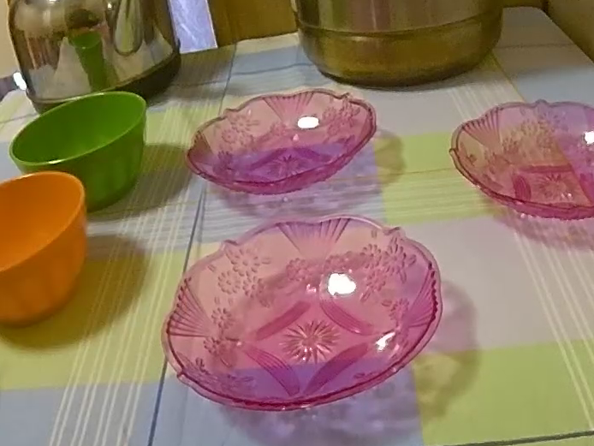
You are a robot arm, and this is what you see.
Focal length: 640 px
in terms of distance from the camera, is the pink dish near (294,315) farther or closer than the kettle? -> closer
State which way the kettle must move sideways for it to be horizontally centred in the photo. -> right
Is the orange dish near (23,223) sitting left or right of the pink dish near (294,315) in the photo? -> left
